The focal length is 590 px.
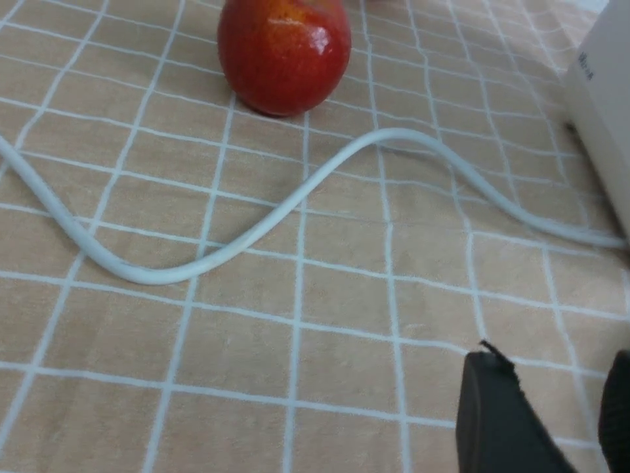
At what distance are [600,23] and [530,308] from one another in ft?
0.810

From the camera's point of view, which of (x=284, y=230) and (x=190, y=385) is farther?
(x=284, y=230)

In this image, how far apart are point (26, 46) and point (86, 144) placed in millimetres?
83

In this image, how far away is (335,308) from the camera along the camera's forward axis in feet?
0.900

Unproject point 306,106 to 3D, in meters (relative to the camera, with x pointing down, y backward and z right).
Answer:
(-0.078, -0.355, -0.005)

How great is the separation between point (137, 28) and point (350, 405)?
0.274 meters

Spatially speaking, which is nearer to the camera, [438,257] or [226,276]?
[226,276]

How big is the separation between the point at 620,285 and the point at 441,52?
0.272m

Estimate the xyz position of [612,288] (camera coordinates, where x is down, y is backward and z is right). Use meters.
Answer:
(0.032, -0.358, 0.181)

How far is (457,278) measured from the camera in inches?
12.72

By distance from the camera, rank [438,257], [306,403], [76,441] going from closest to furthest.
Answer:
[76,441]
[306,403]
[438,257]

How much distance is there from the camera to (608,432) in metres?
0.110

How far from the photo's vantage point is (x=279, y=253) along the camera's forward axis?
11.19 inches

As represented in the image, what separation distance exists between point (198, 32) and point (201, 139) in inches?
4.74

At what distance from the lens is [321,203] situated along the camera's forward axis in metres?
0.323

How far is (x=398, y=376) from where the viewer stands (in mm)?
260

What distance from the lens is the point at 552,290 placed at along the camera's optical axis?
1.118ft

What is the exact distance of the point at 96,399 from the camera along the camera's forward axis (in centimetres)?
20.1

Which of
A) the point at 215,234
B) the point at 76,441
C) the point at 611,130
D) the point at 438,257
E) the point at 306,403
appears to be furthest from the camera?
the point at 611,130

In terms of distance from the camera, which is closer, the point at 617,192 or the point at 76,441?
the point at 76,441

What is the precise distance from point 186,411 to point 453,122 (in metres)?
0.318

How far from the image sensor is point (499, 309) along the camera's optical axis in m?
0.316

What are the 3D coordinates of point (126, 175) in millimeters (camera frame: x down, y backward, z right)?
(-29, -282, -89)
